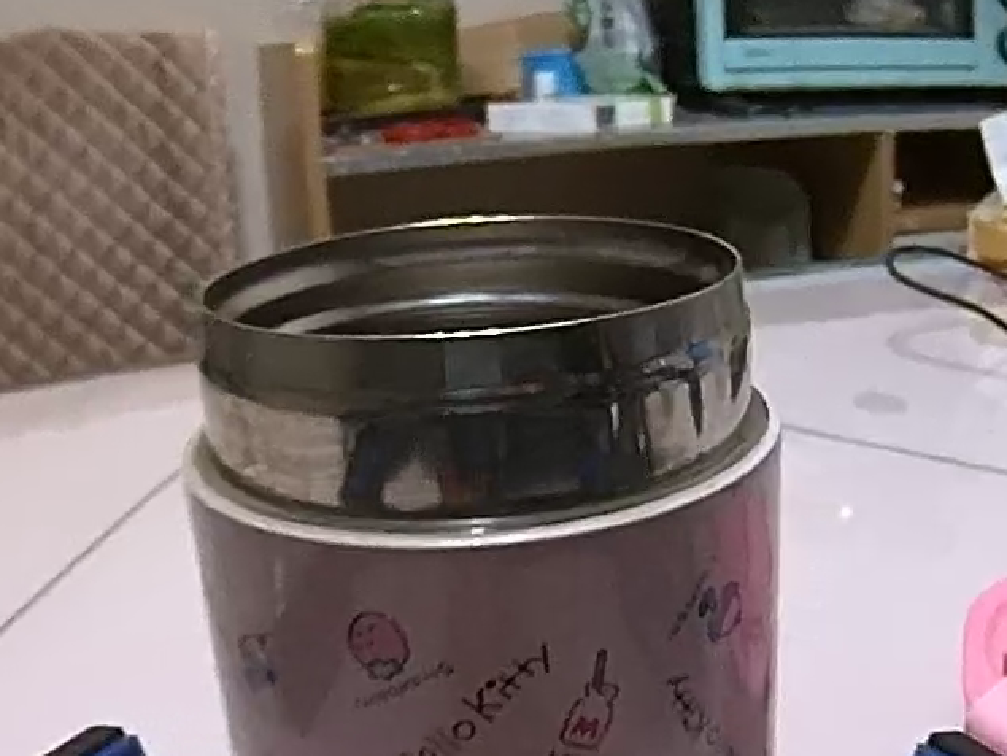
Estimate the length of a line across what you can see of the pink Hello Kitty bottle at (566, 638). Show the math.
Real size ≈ 7.2 cm
Opposite edges: (215, 638), (772, 638)
Apparent size = 772 - 215 = 557 px
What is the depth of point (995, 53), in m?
1.211
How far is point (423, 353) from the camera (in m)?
0.127
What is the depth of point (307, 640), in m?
0.141
